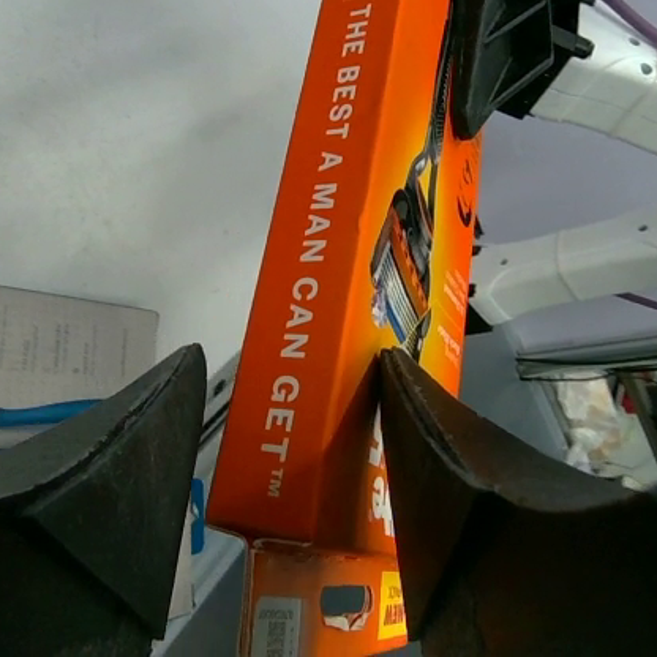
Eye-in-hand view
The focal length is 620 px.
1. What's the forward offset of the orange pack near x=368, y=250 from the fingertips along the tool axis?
0.9 centimeters.
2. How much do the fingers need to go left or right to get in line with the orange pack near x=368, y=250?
1.7 centimeters right.
